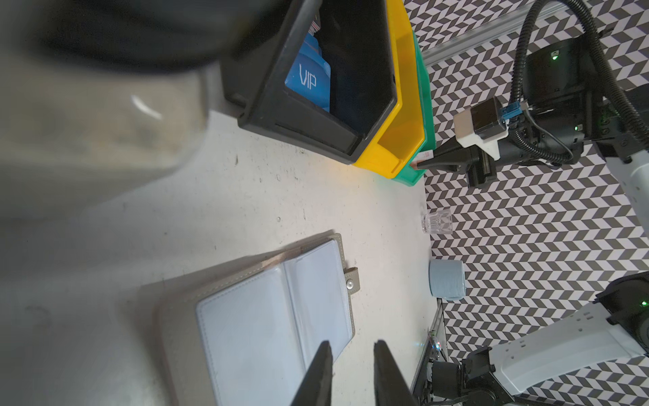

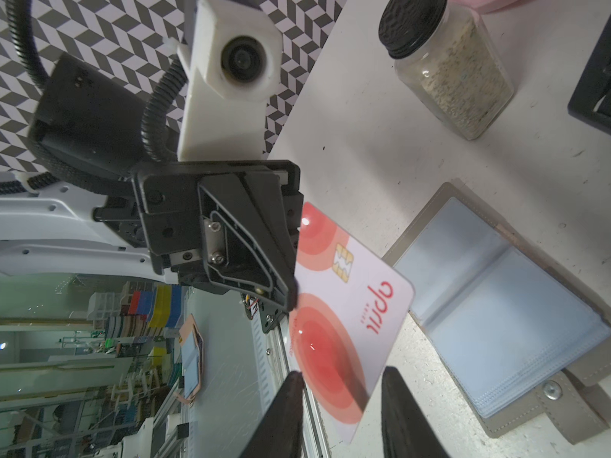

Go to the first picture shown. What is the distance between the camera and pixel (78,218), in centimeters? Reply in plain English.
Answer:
About 8.2 cm from the camera.
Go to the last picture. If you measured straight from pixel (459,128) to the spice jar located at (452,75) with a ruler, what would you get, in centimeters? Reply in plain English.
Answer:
About 4.7 cm, straight-line.
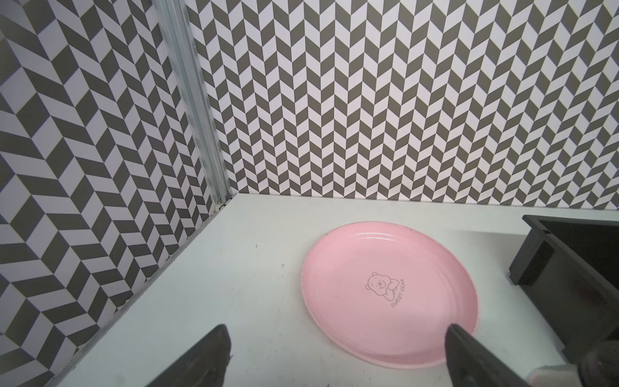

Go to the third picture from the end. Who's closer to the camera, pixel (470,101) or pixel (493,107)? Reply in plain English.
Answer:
That would be pixel (493,107).
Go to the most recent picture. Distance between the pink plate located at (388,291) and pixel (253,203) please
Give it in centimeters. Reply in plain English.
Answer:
Just about 31.3 cm.
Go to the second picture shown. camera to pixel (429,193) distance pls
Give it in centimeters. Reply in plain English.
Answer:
24.2 cm or so.
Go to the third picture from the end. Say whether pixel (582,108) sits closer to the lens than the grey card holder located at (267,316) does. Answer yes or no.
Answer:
no
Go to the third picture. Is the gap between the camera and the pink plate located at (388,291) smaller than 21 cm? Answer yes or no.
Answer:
no
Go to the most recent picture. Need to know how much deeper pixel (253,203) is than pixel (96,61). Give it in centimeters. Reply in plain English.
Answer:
Roughly 18.7 cm.
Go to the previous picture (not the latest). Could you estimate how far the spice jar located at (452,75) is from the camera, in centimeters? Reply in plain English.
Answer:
It's roughly 17.1 cm from the lens.
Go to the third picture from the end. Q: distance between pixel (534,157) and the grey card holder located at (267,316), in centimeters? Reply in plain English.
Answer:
roughly 37.6 cm
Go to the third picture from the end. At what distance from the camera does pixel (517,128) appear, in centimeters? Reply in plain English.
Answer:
Close to 29.2 cm.
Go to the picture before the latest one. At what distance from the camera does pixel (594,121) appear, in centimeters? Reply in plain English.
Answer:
Pixel (594,121) sits about 12.7 cm away.
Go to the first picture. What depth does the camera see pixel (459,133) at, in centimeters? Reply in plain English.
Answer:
Looks like 27.4 cm.
